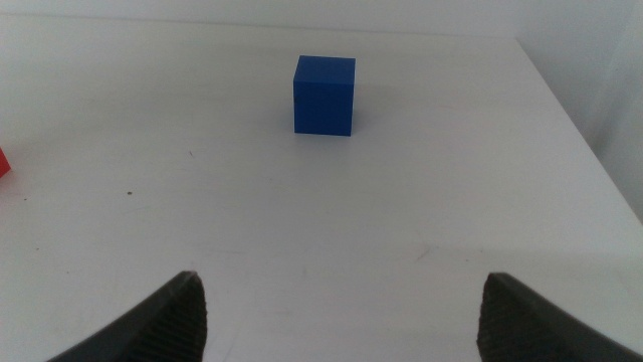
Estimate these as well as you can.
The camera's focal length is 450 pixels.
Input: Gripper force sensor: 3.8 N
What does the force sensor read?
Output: 3.8 N
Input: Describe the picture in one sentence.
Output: A blue block sits on a pale, lightly marked surface, with a bit of something red at the left edge and two dark gripper fingers at the bottom.
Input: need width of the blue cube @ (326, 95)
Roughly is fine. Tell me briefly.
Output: I'd put it at 50 mm.
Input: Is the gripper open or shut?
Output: The gripper is open.
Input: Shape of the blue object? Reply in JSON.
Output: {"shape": "cube"}
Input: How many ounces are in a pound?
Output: 16 ounces
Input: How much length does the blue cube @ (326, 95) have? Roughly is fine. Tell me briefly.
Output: It comes to about 74 mm.
